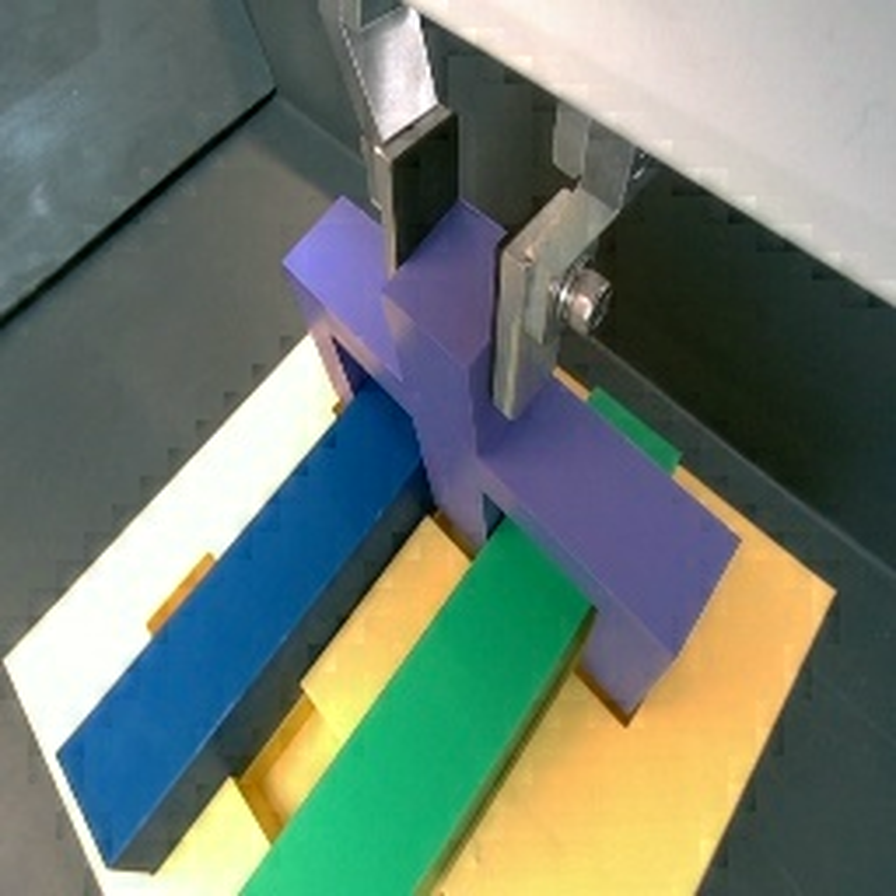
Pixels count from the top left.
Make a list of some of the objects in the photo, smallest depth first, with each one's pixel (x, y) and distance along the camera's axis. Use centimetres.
- green block: [393, 806]; 15.3 cm
- yellow board: [596, 803]; 17.6 cm
- blue block: [197, 705]; 17.8 cm
- yellow board: [225, 845]; 18.4 cm
- green block: [659, 449]; 19.5 cm
- yellow board: [358, 663]; 20.3 cm

